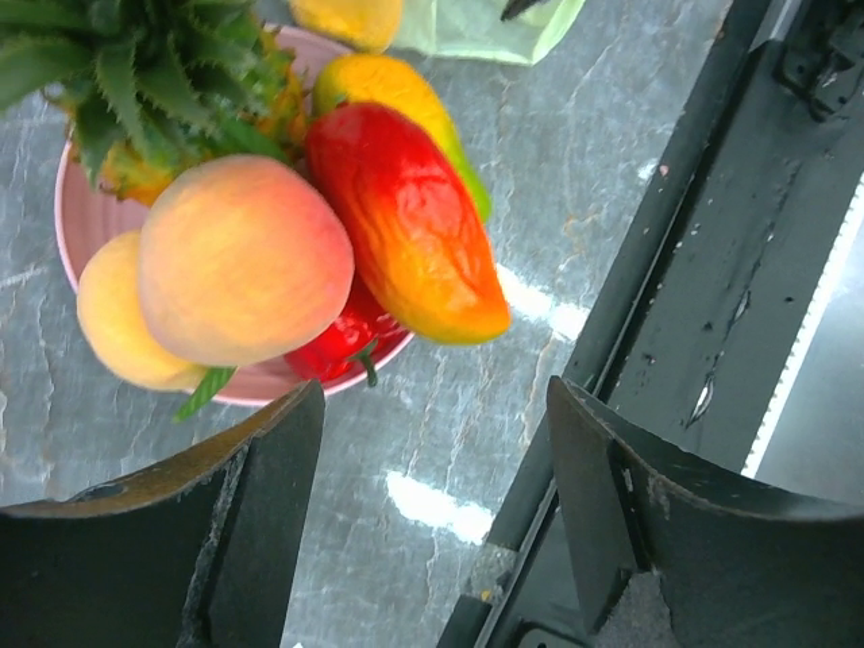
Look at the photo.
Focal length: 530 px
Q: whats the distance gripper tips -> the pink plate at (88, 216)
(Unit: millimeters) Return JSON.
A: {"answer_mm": 225}
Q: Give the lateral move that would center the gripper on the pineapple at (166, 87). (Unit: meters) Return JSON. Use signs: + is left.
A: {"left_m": 0.071}
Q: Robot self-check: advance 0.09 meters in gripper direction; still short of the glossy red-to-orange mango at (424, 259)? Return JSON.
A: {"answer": false}
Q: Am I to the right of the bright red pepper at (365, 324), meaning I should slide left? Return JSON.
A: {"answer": true}
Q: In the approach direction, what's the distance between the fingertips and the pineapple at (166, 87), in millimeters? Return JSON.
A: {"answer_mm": 57}
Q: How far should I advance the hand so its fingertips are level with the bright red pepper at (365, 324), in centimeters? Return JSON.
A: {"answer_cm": 7.4}
